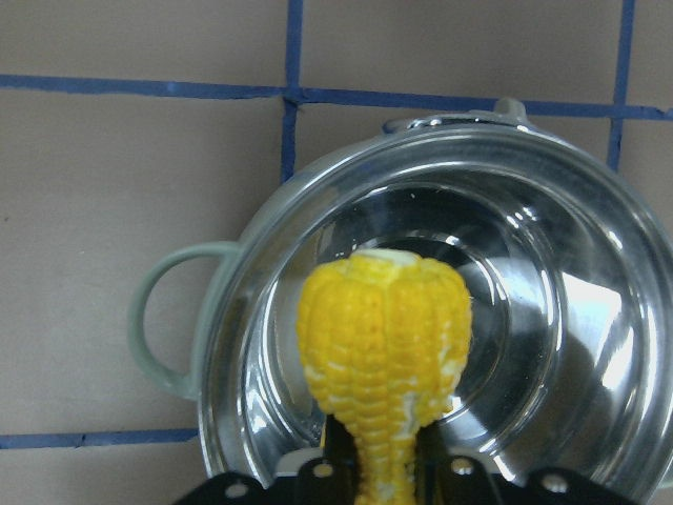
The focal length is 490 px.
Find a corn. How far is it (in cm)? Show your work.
Position in the image: (384, 321)
Endpoints: (306, 377), (459, 377)
Span in pixels = 459 - 306 = 153 px
Actual span ≈ 4.2 cm
Depth = focal length · actual span / span in pixels = 490 · 4.2 / 153 = 13.5 cm
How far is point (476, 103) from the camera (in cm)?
33.5
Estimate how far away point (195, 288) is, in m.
0.331
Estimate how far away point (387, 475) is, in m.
0.132
